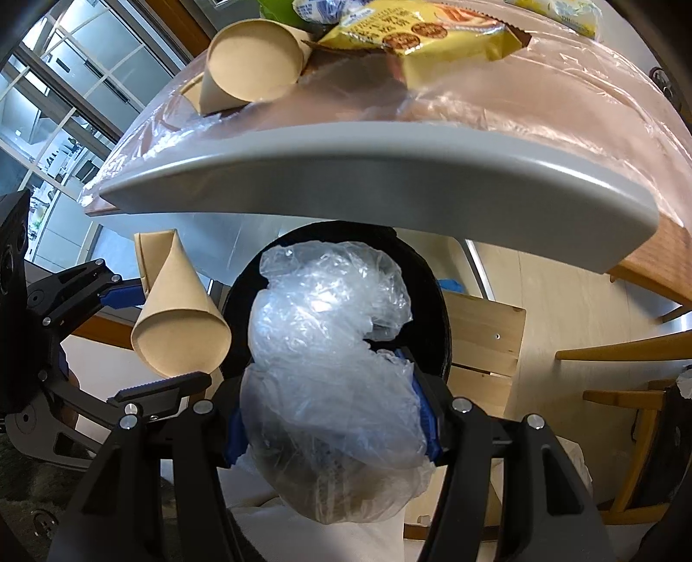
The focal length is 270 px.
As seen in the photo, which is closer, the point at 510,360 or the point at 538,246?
the point at 538,246

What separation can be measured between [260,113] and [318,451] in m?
0.148

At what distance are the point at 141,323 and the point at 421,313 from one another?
0.207 m

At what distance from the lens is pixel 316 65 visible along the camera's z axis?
11.3 cm

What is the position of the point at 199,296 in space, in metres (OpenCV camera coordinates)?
(-0.067, 0.002, 0.122)

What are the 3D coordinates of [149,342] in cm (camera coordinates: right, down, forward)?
(-9.6, 2.7, 11.4)

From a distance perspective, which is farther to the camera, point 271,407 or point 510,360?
point 510,360

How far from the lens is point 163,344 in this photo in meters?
0.119

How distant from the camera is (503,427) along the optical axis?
0.063 m

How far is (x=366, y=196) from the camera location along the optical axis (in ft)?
0.252

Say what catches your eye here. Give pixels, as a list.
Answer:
- crumpled clear plastic bag (329, 353)
- yellow snack wrapper (432, 39)

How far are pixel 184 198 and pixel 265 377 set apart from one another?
10.1 cm

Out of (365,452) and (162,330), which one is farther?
(162,330)

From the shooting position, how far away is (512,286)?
78.2 centimetres

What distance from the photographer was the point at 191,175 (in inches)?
3.59

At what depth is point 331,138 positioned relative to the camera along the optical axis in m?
0.062

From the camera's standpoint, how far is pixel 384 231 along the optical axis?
25.1 centimetres

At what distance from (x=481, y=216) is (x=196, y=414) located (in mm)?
101
